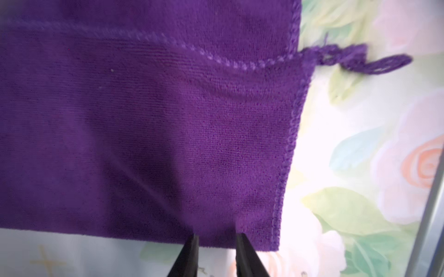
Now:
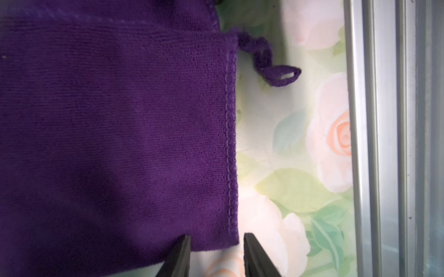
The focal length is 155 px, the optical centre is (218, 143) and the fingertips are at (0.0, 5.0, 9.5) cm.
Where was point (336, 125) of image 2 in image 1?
[419, 151]
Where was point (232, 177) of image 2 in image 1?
[281, 193]
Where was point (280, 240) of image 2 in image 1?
[315, 251]
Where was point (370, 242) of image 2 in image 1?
out of view
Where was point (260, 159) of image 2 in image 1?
[312, 174]
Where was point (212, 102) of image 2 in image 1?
[275, 123]
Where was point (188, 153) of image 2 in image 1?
[242, 168]
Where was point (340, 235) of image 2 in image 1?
[386, 265]
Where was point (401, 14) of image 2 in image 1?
out of view
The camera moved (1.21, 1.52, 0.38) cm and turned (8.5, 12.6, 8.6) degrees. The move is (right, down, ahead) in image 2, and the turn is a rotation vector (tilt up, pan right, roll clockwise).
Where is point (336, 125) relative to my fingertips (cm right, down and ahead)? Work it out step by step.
Match in image 1: (419, 151)
Lens distortion: small
Corrected for the turn = (419, 151) rotated by (-8.5, -12.6, -8.6) degrees = (348, 148)
Disparity in y = 148 − 125 = 23 px
Pixels from centre = 148 − 143 = 5 px
Depth = (focal length × move down − pixels from centre × move ahead) ÷ disparity = (155 × 1.52 − 5 × 0.38) ÷ 23 = (235.6 − 1.9) ÷ 23 = 233.7 ÷ 23 = 10.2 cm
Right of the camera = (x − centre x) × depth ÷ focal length = (336 − 218) × 10.2 ÷ 155 = 7.8 cm
Down from the camera = (y − centre y) × depth ÷ focal length = (125 − 143) × 10.2 ÷ 155 = -1.2 cm
Offset = (right, down, depth) − fingertips = (7.8, -1.2, 10.2) − (0.0, 5.0, 9.5) = (7.8, -6.2, 0.7) cm
Would the fingertips close on that exact spot? no
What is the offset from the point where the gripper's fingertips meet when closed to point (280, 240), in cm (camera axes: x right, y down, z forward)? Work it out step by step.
Match in image 1: (315, 251)
Lens distortion: small
Corrected for the turn = (315, 251) rotated by (-8.5, -12.6, -8.6) degrees = (296, 259)
Disparity in y = 259 − 240 = 19 px
Pixels from centre = 259 − 143 = 116 px
Depth = (focal length × move down − pixels from centre × move ahead) ÷ disparity = (155 × 1.52 − 116 × 0.38) ÷ 19 = (235.6 − 44.08) ÷ 19 = 191.52 ÷ 19 = 10.1 cm
Right of the camera ≈ 4.0 cm
Down from the camera ≈ 5.9 cm
Offset = (right, down, depth) − fingertips = (4.0, 5.9, 10.1) − (0.0, 5.0, 9.5) = (4.0, 0.9, 0.6) cm
Would the fingertips close on that exact spot? maybe
